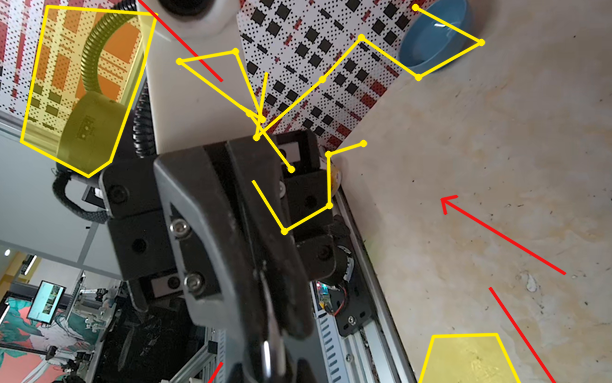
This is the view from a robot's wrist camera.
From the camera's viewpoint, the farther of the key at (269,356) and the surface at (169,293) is the surface at (169,293).
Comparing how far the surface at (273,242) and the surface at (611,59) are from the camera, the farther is the surface at (611,59).
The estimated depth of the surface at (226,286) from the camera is 7.0 cm.
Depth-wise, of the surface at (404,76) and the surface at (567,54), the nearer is the surface at (567,54).
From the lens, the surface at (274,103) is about 68.4 cm away.
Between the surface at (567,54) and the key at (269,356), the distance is 48.2 cm.
